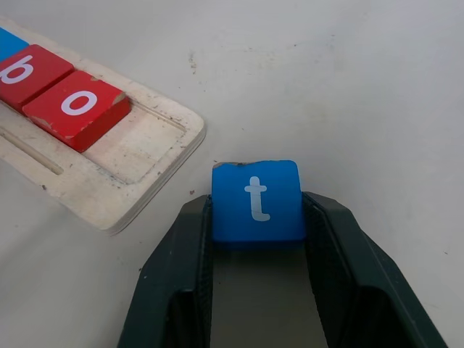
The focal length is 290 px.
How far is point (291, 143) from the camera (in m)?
0.117
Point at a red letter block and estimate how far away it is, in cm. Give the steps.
Pixel: (81, 108)
Endpoints: (49, 132), (106, 83)
Size in the image = √((106 - 49)² + (132 - 83)²) = 75 px
Actual size ≈ 3.1 cm
Depth = focal length × actual size / size in the image = 290 × 3.1 / 75 = 12.0 cm
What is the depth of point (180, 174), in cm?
10.8
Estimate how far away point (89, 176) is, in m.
0.107
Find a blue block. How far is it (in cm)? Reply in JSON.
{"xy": [257, 196], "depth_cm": 9.3}
